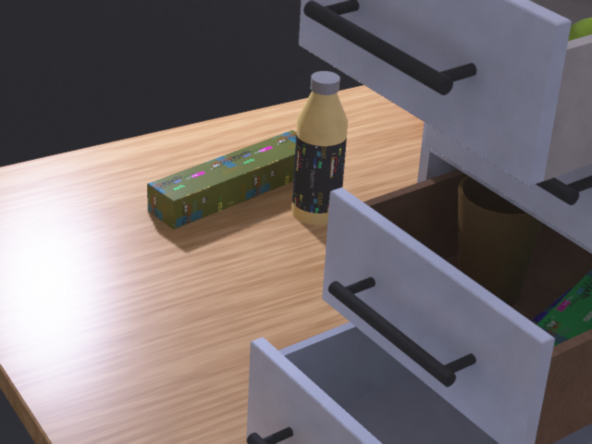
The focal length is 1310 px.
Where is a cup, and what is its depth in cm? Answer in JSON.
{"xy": [494, 240], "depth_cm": 103.3}
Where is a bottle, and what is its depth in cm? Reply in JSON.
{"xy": [319, 150], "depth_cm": 137.5}
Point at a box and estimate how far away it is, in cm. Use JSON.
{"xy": [223, 181], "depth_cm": 142.1}
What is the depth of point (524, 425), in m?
0.91
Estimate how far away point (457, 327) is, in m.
0.94
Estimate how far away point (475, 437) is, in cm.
112.0
